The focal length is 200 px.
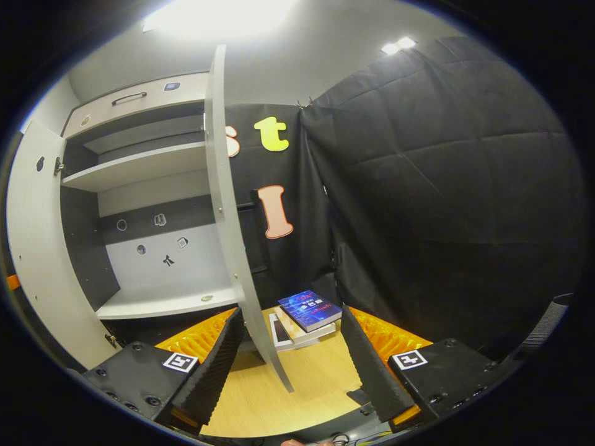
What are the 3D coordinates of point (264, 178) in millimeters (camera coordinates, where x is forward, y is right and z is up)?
(1036, -175, 273)

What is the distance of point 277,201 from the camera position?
106.0 cm

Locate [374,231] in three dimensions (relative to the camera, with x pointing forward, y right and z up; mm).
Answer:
(875, 358, -43)

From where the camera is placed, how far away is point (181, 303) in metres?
0.465

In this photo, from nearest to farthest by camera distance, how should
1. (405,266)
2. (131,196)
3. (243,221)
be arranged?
(131,196)
(405,266)
(243,221)

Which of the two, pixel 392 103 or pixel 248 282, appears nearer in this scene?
pixel 248 282

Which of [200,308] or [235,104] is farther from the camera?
[235,104]

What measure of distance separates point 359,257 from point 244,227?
63.2cm

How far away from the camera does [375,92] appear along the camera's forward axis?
2.083ft

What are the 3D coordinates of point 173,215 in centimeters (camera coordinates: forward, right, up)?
(59.4, -43.1, 3.1)

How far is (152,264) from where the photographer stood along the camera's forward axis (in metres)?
0.551

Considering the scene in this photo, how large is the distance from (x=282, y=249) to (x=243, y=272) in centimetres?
86.4

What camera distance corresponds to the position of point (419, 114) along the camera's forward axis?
50.4 cm

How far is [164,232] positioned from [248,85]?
48.11 inches

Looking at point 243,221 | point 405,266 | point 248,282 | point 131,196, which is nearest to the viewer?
point 248,282

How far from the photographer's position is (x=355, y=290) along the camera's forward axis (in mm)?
1014

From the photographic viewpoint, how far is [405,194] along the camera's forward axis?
662mm

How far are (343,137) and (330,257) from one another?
75.6 centimetres

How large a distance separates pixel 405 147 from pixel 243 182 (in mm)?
776

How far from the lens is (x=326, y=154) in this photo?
102.1 centimetres

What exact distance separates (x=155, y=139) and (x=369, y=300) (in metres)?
1.279

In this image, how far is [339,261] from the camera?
1089 mm

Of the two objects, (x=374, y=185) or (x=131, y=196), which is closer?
(x=131, y=196)
